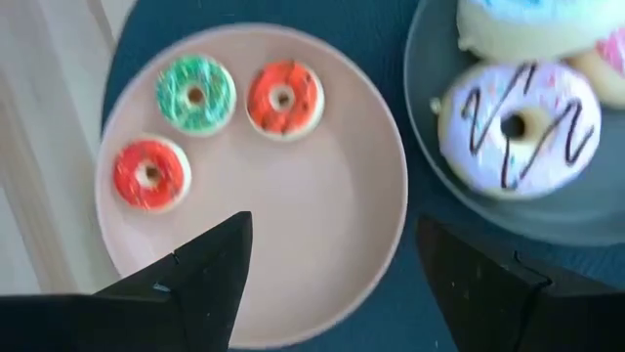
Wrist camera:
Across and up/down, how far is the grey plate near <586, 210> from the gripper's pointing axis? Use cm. right: 15.8 cm and down: 3.2 cm
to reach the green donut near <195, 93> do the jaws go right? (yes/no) no
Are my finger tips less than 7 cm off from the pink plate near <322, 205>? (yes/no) no
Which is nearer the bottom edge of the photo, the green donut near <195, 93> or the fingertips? the fingertips
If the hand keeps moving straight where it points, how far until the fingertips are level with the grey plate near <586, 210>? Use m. around 0.077 m
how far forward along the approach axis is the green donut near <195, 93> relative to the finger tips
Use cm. around 11.0 cm
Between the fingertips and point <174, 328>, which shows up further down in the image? point <174, 328>
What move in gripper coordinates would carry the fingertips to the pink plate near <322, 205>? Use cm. left: 0.3 cm, down: 3.6 cm and forward: 9.4 cm
